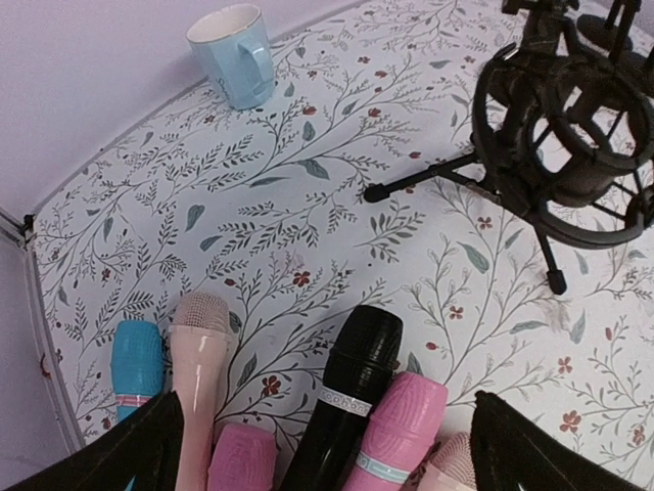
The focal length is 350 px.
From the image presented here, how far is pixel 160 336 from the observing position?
280mm

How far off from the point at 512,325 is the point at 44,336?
1.627 ft

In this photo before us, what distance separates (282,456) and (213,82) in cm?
37.6

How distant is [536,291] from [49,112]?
1.959ft

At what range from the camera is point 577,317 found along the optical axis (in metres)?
0.232

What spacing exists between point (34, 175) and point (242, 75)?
35.6 centimetres

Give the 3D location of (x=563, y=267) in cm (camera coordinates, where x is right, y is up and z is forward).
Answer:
(20.8, -2.3, 25.4)

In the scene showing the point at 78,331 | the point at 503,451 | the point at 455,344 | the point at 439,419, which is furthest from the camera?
the point at 78,331

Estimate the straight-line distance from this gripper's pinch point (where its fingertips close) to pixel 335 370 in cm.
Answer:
12.2

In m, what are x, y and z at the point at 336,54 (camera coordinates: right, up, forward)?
(0.018, 0.253, 0.428)

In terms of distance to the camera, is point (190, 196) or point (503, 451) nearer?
point (503, 451)

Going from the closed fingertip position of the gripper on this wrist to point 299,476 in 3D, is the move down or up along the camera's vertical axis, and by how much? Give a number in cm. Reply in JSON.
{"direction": "down", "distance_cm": 9.9}

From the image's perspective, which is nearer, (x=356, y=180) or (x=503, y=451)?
(x=503, y=451)

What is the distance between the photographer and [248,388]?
25.1 cm

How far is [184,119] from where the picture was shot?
41.3cm

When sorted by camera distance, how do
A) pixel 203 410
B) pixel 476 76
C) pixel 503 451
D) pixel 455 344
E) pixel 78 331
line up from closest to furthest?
pixel 503 451 → pixel 203 410 → pixel 455 344 → pixel 78 331 → pixel 476 76

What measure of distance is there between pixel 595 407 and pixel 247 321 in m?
0.296

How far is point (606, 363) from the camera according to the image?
0.209 m

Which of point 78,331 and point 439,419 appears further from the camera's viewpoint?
point 78,331

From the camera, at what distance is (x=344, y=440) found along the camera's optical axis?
19.5 centimetres

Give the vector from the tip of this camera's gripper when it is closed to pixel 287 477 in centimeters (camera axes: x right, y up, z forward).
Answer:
(-2.4, -10.3, 9.9)

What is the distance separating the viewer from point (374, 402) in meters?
0.206

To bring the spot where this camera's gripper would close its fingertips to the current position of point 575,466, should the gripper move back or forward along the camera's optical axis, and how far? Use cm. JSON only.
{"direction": "back", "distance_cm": 4.5}

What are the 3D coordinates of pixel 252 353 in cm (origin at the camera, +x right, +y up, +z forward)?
(-5.6, -8.9, 26.4)

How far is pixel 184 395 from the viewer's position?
0.216 meters

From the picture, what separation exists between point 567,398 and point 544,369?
33 mm

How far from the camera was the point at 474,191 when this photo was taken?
300 millimetres
